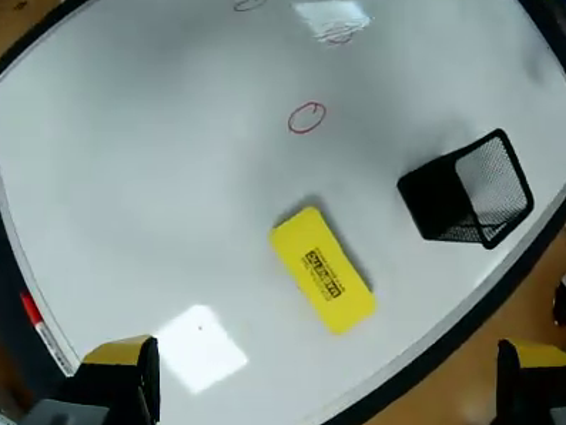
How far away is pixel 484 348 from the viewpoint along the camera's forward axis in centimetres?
110.8

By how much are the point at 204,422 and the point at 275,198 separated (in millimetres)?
246

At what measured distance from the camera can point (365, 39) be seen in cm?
29.3

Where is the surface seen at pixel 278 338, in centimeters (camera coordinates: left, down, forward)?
(0.7, 11.8, 26.5)

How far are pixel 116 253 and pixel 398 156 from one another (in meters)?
0.297

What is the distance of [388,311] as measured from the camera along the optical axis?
27.4 centimetres

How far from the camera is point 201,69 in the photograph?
0.276m

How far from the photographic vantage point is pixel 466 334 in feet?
0.920

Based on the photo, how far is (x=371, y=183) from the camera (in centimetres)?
28.2

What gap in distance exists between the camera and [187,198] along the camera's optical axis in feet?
0.876

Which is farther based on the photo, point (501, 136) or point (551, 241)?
point (551, 241)

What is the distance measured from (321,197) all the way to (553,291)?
5.941 feet

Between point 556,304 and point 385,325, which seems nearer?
point 385,325

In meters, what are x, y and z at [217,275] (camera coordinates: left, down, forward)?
(0.060, 0.057, 0.265)

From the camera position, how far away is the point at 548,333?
114.1cm

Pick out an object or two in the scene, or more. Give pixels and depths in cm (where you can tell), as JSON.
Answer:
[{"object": "cup", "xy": [466, 190]}, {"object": "eraser", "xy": [321, 268], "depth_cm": 24.9}]

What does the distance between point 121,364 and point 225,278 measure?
0.627 ft

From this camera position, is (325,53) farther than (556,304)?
No
